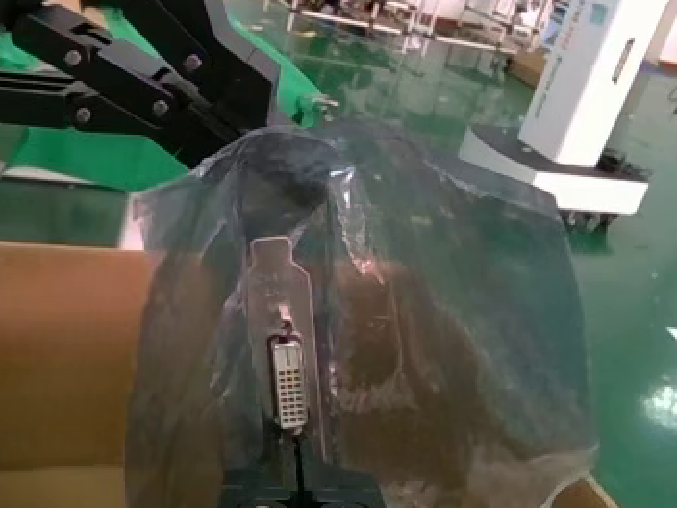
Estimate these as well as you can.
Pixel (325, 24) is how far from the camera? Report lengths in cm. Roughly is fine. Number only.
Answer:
585
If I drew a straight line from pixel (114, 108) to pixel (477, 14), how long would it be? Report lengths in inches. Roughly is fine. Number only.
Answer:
244
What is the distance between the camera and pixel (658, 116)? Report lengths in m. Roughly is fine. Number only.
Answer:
5.68
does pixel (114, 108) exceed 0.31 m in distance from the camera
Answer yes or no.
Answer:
No.
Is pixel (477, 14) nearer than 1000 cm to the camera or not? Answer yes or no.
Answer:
Yes.
